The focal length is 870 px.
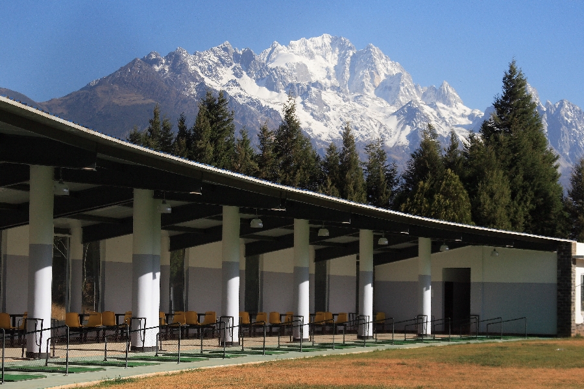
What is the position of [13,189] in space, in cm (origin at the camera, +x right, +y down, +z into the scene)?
(-642, -11, 2011)

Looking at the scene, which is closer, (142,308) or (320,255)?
(142,308)

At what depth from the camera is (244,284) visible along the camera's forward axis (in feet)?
104

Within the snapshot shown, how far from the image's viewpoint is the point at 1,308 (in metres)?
22.8

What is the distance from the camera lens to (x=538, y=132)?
65438 mm

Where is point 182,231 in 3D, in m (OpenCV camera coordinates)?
(-3.57, 1.22, 28.47)

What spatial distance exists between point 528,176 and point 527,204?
2.81 metres

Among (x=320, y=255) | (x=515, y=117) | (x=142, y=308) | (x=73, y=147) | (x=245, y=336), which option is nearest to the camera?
(x=73, y=147)

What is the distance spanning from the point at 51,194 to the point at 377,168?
49.1 m

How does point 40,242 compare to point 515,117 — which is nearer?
point 40,242

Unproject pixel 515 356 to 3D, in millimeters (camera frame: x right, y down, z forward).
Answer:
(5726, 4163, 22312)

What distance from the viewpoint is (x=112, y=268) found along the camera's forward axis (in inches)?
1046

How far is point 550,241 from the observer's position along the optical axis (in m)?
32.7

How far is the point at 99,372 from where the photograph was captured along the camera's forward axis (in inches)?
625

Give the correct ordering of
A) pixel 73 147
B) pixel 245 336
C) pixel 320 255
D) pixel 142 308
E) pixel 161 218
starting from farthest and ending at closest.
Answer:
pixel 320 255, pixel 245 336, pixel 161 218, pixel 142 308, pixel 73 147

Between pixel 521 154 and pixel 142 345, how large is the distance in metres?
45.3

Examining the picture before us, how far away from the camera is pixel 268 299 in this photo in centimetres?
3291

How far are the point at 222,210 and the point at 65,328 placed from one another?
5344 millimetres

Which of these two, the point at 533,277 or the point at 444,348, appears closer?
the point at 444,348

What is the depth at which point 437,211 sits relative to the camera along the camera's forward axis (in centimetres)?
5497

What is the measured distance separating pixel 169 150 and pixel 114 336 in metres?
40.2

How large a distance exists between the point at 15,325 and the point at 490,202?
3789 cm

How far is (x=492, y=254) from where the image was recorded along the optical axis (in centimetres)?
3484
